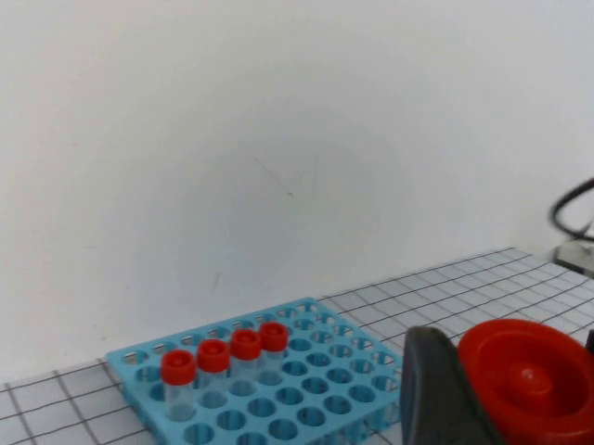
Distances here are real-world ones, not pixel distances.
[request] Measure how far point (174, 415) and point (114, 107) are from each other.
[reply] About 306mm.
[request] Which one is closer to the lens, point (575, 349) or point (531, 220), in this image?
[reply] Point (575, 349).
[request] Could you check which is nearer to the camera, point (114, 107) or point (444, 130)?
[reply] Point (114, 107).
[request] Tell me how far it is between point (489, 176) and point (531, 220).
[reply] About 200mm.
